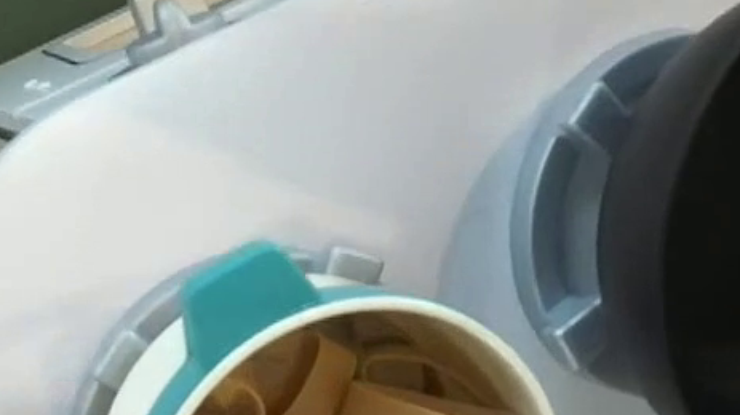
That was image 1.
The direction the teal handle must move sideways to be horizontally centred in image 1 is right.
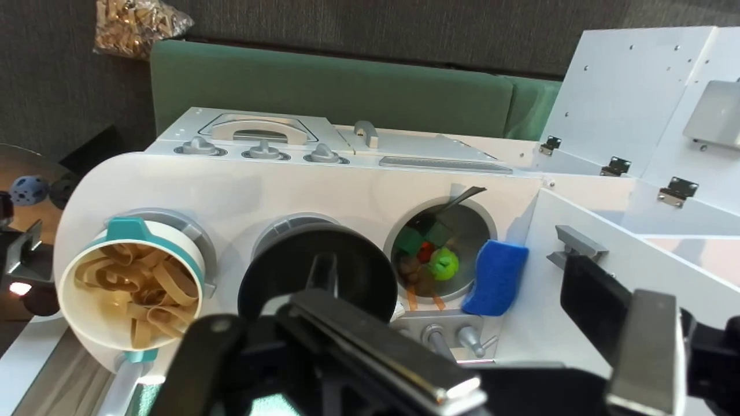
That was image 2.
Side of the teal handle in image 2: left.
